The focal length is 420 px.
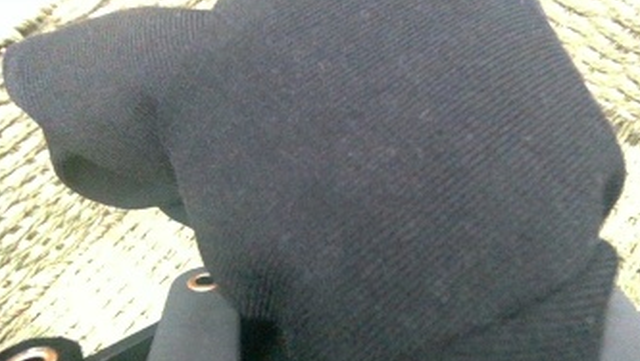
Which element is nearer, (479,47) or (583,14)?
(479,47)

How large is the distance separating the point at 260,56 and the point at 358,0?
0.72 inches

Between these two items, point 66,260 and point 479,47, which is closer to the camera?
point 479,47

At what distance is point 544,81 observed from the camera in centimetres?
6.1

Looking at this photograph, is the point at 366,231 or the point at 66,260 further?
the point at 66,260

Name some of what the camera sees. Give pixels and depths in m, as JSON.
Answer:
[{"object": "bunched black knitted cloth", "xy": [389, 164], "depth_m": 0.061}]

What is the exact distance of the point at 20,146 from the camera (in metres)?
0.168

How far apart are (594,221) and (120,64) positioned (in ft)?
0.280

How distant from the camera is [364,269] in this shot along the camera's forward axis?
60mm

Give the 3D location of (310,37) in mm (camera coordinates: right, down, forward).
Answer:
(-1, -23, 67)

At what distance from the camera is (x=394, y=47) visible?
2.51 inches

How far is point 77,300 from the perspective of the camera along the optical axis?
21.7cm

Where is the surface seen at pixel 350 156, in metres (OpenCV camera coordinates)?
(0.005, -0.004, 0.062)

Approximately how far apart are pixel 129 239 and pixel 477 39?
8.57 inches

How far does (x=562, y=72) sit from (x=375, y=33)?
0.096ft

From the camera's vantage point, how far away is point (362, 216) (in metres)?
0.061

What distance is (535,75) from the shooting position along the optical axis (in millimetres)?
61

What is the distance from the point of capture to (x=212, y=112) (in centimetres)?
7.2
